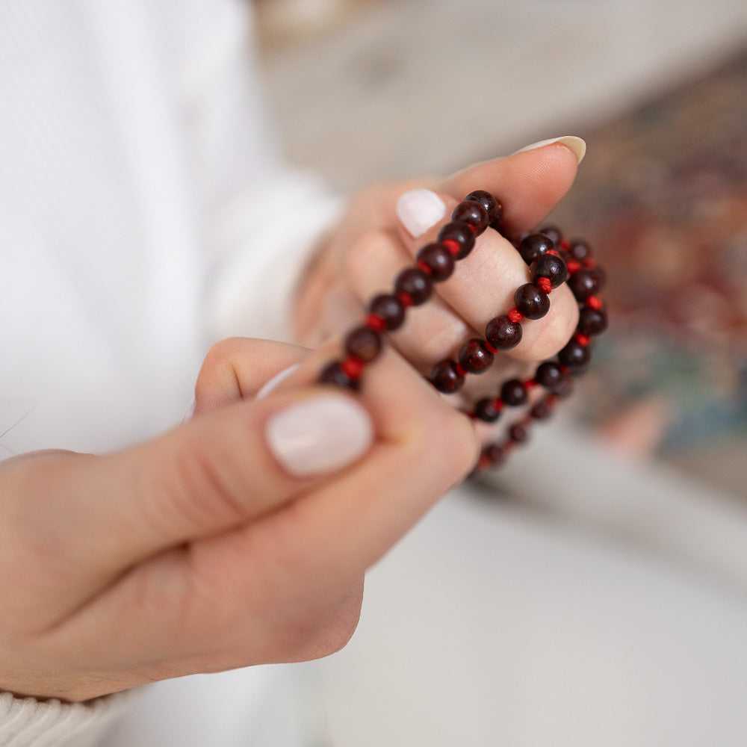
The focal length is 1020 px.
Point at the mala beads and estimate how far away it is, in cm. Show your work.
Position in the image: (499, 331)
Edges: (322, 369), (600, 299)
Apparent size = √((600 - 322)² + (369 - 299)²) = 287 px
Actual size ≈ 5.5 cm
Depth = focal length · actual size / apparent size = 1020 · 5.5 / 287 = 19.5 cm
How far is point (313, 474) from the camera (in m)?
0.151
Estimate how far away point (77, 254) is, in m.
0.251
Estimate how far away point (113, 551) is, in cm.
15.4
